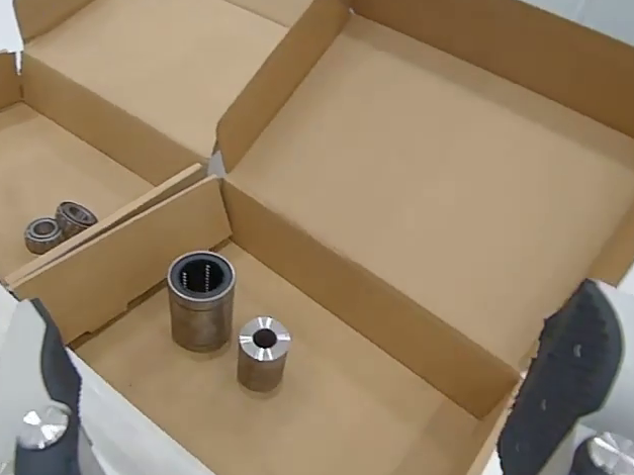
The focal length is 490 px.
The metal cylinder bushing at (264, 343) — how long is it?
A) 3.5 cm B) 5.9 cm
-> B
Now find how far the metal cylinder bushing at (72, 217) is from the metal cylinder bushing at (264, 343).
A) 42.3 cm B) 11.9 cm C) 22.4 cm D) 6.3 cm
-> C
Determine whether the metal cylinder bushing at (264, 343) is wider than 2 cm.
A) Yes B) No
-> A
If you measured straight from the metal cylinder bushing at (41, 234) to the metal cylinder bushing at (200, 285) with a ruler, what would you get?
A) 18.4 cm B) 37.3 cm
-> A
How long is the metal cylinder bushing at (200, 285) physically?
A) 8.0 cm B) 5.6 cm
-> A
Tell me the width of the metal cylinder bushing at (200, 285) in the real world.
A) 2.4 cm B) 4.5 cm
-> B
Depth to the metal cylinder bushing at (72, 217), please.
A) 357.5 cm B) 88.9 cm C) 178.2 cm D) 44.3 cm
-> D
